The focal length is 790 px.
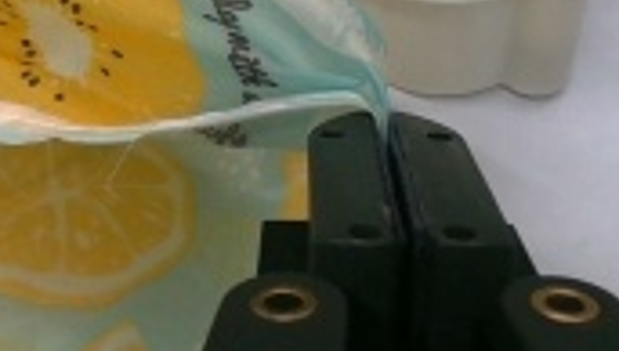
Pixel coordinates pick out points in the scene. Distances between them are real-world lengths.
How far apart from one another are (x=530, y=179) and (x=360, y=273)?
0.095 meters

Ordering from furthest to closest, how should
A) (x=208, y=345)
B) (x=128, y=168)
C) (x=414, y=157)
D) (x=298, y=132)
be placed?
(x=128, y=168) > (x=298, y=132) > (x=414, y=157) > (x=208, y=345)

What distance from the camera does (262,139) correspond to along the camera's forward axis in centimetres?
13.3

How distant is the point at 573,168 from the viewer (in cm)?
16.4

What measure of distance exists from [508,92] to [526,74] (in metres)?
0.010

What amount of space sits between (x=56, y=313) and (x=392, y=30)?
8.4cm

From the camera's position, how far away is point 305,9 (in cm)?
11.9

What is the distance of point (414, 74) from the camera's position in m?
0.171

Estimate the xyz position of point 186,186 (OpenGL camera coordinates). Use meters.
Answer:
(-0.023, -0.002, -0.147)

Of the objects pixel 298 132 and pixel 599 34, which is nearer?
pixel 298 132

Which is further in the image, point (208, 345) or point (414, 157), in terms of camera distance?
point (414, 157)

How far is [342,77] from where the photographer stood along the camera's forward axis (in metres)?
0.120

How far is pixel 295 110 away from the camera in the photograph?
122 millimetres

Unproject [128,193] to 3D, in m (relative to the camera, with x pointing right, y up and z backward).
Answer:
(-0.034, -0.003, -0.148)

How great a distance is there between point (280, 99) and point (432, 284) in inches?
2.05

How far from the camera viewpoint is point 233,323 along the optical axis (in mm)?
69

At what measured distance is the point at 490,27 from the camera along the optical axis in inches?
6.00

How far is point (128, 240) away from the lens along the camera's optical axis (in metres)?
0.144

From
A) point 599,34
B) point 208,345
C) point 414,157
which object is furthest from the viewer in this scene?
point 599,34

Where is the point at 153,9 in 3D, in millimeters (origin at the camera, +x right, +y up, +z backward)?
(-24, 25, -119)

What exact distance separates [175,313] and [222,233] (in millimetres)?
17
